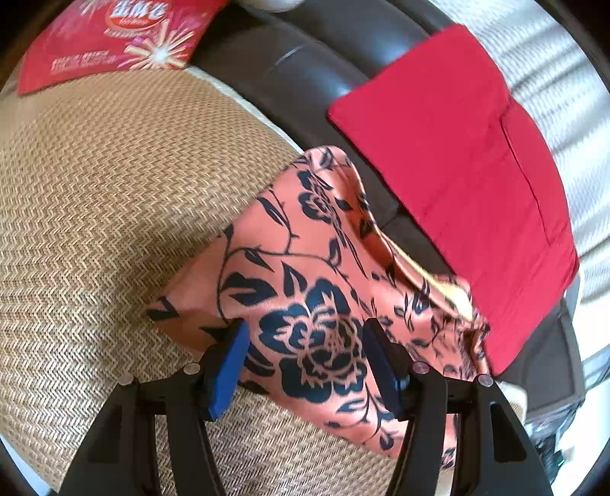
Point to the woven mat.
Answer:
[95,229]

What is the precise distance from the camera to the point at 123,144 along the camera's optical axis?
127 millimetres

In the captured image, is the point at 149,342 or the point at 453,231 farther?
the point at 453,231

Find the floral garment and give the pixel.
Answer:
(305, 305)

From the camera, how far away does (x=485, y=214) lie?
38.1 centimetres

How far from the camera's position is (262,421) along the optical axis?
11.2 cm

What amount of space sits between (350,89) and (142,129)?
0.344 meters

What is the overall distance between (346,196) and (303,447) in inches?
8.29

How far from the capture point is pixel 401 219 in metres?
0.412

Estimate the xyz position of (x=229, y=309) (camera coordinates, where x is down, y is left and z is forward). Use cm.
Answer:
(2.4, 3.6, 10.9)

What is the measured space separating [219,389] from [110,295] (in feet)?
0.270

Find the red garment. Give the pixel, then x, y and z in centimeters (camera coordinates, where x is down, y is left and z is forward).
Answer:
[458, 172], at (-17.3, -30.2, 36.0)

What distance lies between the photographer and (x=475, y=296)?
43.7cm

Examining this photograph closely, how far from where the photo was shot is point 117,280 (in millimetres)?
98

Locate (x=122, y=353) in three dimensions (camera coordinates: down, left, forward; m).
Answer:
(0.047, 0.092, 0.085)

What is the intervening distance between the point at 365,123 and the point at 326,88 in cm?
9.3

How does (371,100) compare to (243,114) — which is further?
(371,100)

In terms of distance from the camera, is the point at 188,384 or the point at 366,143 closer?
the point at 188,384

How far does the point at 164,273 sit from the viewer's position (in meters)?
0.119

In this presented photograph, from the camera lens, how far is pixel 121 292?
0.097 meters
